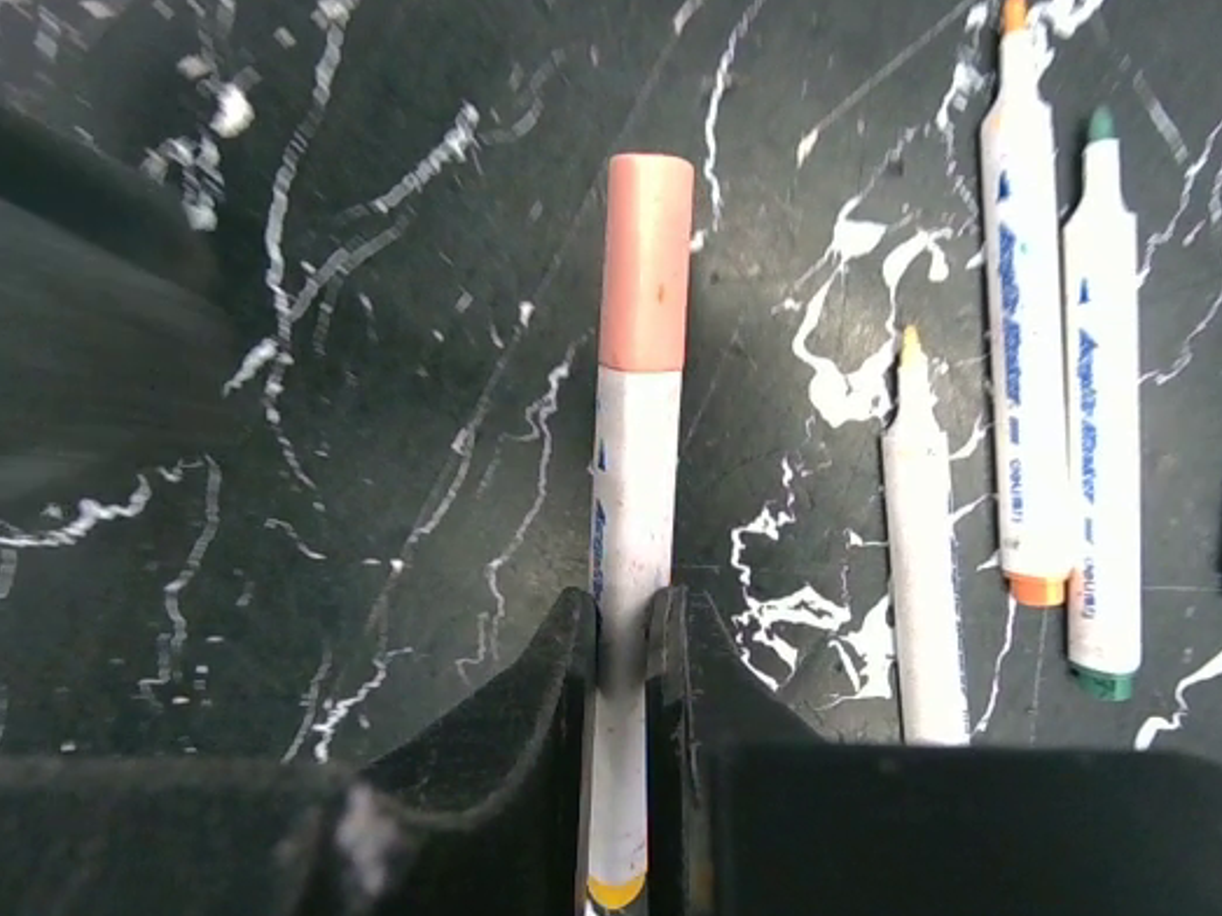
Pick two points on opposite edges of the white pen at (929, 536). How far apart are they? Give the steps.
Real span ≈ 1.2 cm
Edge pixels: (890, 539), (952, 535)
Span in pixels = √((952 - 890)² + (539 - 535)²) = 62 px
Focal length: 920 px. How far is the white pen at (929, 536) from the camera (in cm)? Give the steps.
Distance from the camera = focal length × real span / span in pixels = 920 × 1.2 / 62 = 17.8 cm
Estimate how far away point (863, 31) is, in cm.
17.1
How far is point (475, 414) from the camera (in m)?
0.186
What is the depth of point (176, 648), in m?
0.198
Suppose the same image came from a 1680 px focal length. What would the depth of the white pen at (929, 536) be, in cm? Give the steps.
Distance from the camera = focal length × real span / span in pixels = 1680 × 1.2 / 62 = 32.5 cm
